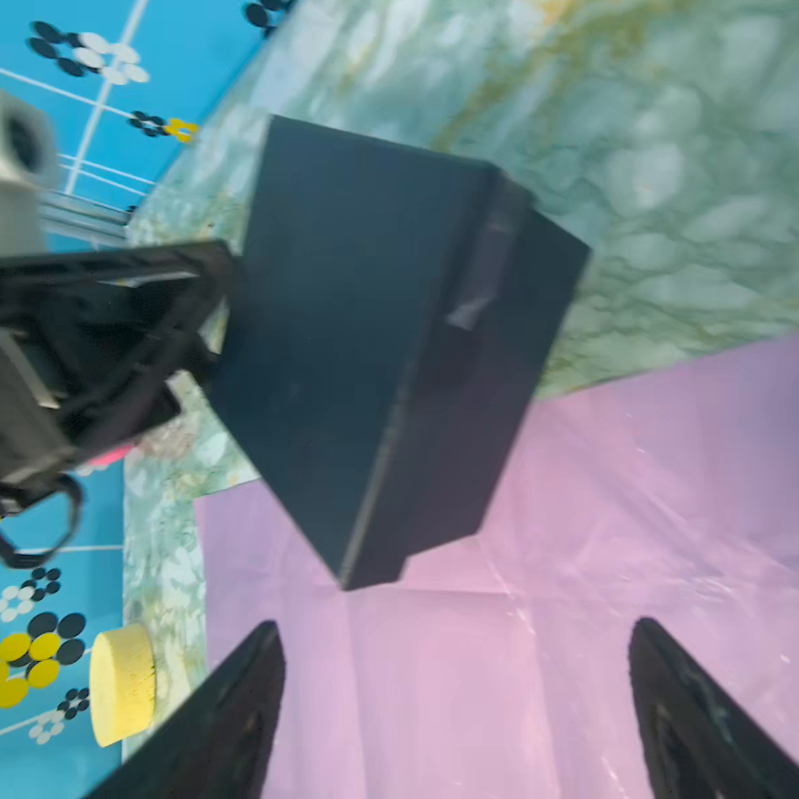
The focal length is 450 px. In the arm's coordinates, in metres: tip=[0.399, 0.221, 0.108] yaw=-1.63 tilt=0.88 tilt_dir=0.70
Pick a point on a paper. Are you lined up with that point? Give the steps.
Paper: pixel (680, 553)
Where the gripper would land if lowered straight down: (606, 564)
Gap right in the image ≈ 0.025 m
Gap up in the image ≈ 0.006 m
Image right, in the arm's axes = (cos(yaw), sin(yaw)) = (cos(-1.63), sin(-1.63)) = (-0.059, -0.998)
Image up, in the arm's axes = (-sin(yaw), cos(yaw)) = (0.998, -0.059)
Move = gap right × image right + gap up × image up = 0.025 × (-0.059, -0.998) + 0.006 × (0.998, -0.059) = (0.005, -0.025) m
New position = tip + move = (0.399, 0.221) + (0.005, -0.025) = (0.404, 0.196) m
Length of the move = √(0.005² + (-0.025)²) = 0.025 m
Lined up (within 0.02 m)? 0.025 ≥ 0.02, so no
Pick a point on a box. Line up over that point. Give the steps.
Box: pixel (369, 331)
Where the gripper would land if lowered straight down: (606, 564)
Gap right in the image ≈ -0.044 m
Gap up in the image ≈ 0.074 m
Image right, in the arm's axes = (cos(yaw), sin(yaw)) = (cos(-1.63), sin(-1.63)) = (-0.059, -0.998)
Image up, in the arm's axes = (-sin(yaw), cos(yaw)) = (0.998, -0.059)
Move = gap right × image right + gap up × image up = -0.044 × (-0.059, -0.998) + 0.074 × (0.998, -0.059) = (0.076, 0.040) m
New position = tip + move = (0.399, 0.221) + (0.076, 0.040) = (0.475, 0.261) m
Length of the move = √(0.076² + 0.040²) = 0.086 m
Already lined up (within 0.02 m)? 0.086 ≥ 0.02, so no
